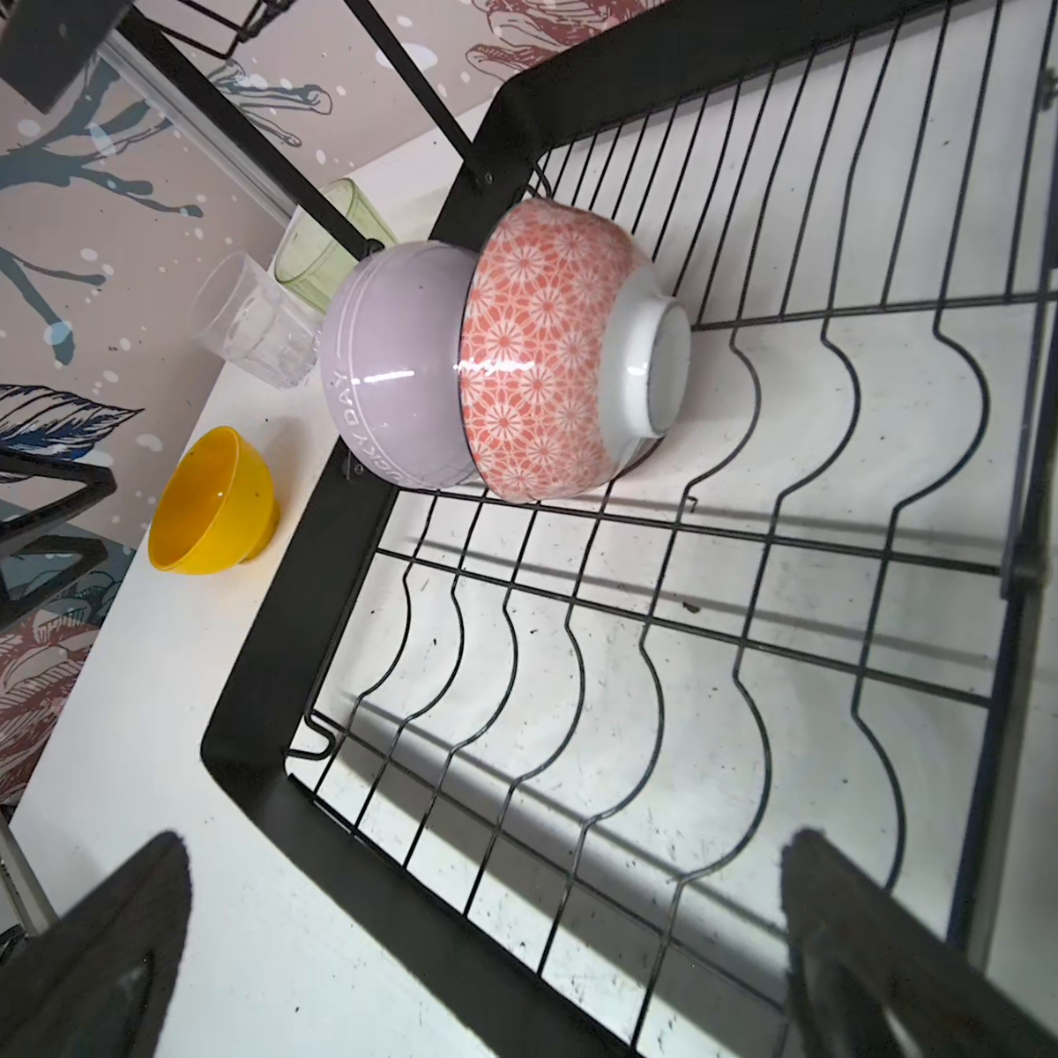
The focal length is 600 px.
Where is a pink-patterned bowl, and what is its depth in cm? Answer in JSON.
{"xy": [574, 336], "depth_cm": 19.7}
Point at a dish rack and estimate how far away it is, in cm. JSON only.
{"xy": [545, 711], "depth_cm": 25.3}
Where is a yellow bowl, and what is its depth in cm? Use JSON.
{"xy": [210, 475], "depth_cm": 49.0}
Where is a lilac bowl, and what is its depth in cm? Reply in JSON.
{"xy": [398, 306], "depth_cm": 25.1}
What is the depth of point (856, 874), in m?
0.08
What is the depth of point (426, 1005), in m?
0.25
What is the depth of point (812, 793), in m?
0.19
